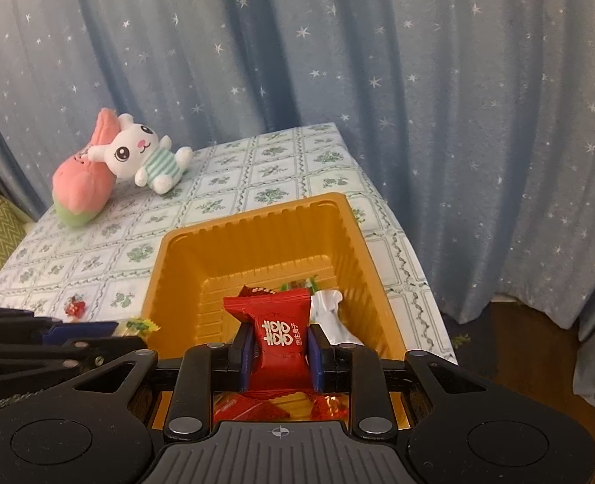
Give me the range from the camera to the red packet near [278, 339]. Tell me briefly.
Close to 12.6 centimeters.
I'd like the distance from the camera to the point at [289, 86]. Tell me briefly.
About 72.8 centimeters.
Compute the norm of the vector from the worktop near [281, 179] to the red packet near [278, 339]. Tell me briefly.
Just about 43.6 centimeters.
